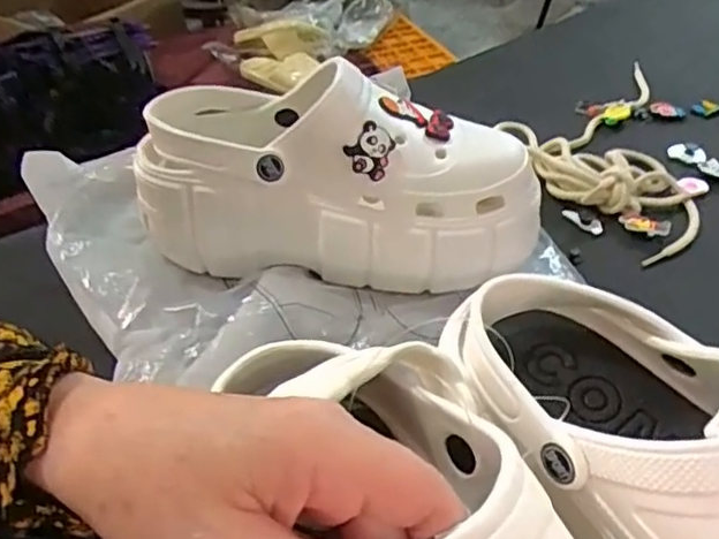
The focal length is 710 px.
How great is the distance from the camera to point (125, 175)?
0.52m

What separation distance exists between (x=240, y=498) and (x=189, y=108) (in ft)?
1.13

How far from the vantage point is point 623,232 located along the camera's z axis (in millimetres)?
493

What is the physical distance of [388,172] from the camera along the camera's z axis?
41.8 centimetres

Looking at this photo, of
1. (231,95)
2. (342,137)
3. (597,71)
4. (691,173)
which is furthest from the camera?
(597,71)

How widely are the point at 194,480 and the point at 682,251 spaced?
1.296 ft

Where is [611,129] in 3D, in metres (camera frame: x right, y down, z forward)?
(0.216, -0.120, 0.602)

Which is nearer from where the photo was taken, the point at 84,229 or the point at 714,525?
the point at 714,525

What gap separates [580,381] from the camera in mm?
307

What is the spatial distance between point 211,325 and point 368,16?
154.6cm

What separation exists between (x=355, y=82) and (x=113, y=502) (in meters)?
0.29

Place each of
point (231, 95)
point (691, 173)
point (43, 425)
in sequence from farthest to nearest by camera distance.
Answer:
point (691, 173), point (231, 95), point (43, 425)

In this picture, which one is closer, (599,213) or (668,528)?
(668,528)

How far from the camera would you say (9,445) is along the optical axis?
219 millimetres

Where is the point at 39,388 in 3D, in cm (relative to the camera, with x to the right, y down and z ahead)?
(-9.6, 3.6, 21.8)

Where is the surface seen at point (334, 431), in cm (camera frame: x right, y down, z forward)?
(-0.7, 4.5, 19.9)

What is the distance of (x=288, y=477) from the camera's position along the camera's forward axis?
198 mm

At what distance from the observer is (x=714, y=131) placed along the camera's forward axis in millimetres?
595

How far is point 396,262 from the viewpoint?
43.4cm

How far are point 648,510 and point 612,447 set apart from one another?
2.3 centimetres

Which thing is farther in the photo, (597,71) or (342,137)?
(597,71)

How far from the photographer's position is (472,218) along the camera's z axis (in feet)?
1.38

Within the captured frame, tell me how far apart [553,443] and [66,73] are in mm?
1370
